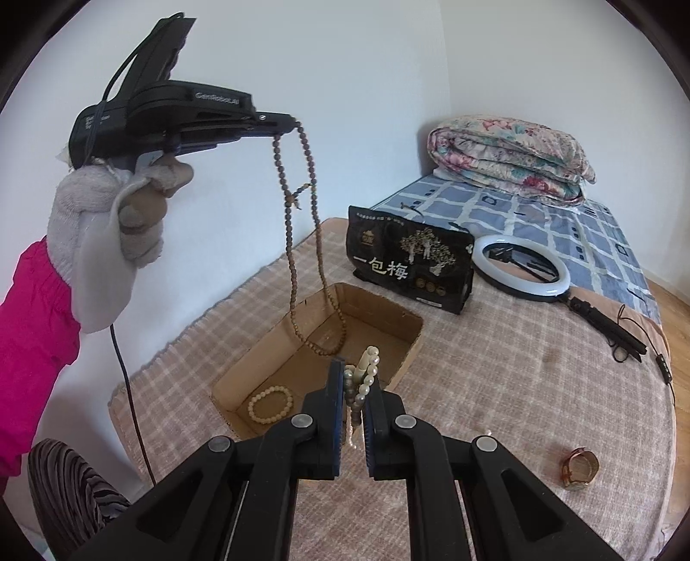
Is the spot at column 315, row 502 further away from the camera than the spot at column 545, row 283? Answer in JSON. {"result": false}
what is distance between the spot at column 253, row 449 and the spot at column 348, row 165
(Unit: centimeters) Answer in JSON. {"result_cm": 79.2}
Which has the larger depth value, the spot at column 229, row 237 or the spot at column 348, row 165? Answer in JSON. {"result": "spot at column 348, row 165"}
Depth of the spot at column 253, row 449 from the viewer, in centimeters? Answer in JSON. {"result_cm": 6.9}
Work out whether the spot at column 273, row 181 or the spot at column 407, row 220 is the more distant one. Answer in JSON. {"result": "spot at column 273, row 181"}
